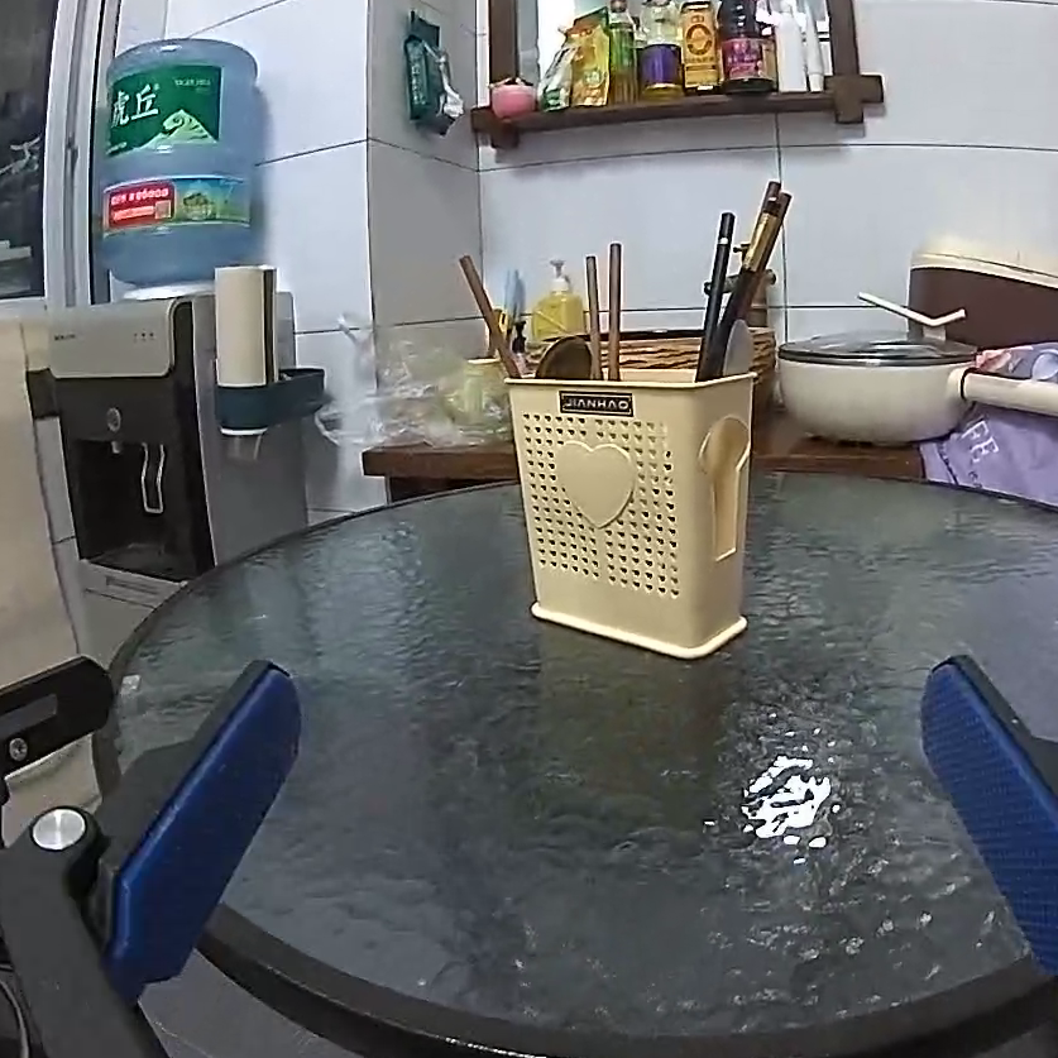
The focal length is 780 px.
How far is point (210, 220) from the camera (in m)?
1.036
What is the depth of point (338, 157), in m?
1.138
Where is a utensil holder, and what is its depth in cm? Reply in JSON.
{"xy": [631, 469], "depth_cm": 42.7}
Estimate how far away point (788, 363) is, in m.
1.023
